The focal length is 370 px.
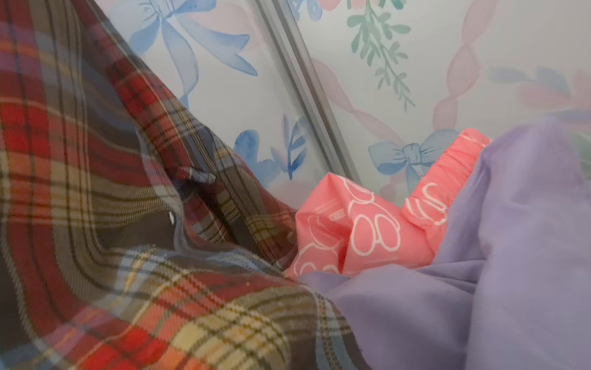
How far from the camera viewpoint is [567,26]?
1.070 ft

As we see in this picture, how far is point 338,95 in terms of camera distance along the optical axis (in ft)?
1.734

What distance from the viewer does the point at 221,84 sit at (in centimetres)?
47.6

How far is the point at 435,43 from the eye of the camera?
15.87 inches

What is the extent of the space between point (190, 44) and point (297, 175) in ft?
0.738

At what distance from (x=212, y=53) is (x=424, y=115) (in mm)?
269

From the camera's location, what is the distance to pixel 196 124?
202 millimetres

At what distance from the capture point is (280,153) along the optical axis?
54.0cm

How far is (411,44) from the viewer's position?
421mm

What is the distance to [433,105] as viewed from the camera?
44.1cm

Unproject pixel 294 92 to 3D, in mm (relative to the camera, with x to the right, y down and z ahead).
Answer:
(-5, -121, 538)

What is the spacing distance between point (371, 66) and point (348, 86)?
49 mm

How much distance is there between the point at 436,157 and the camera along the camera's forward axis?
476 millimetres

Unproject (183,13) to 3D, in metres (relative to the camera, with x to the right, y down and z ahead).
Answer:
(-0.136, -0.188, 0.442)

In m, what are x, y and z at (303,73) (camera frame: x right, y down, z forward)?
(0.007, -0.141, 0.520)
